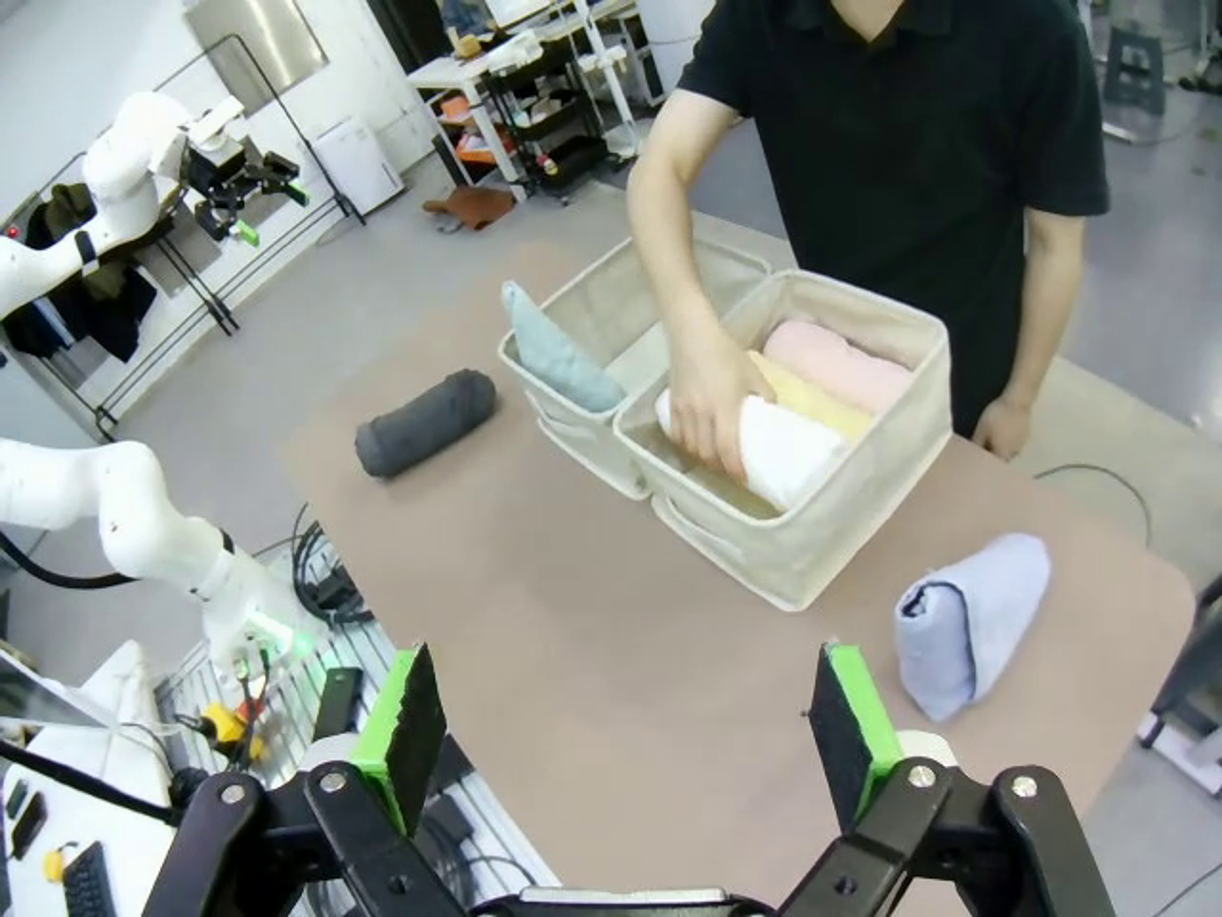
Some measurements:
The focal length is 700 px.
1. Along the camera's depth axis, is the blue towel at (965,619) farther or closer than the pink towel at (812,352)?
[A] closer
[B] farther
A
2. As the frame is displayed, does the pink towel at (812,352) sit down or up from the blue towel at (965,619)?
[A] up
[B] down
A
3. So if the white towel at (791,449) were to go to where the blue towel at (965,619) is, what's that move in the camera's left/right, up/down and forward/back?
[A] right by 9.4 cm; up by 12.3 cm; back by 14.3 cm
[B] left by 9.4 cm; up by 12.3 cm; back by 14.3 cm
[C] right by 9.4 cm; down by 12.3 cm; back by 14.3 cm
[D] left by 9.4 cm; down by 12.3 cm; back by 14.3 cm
C
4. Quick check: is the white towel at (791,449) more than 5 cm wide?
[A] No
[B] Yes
B
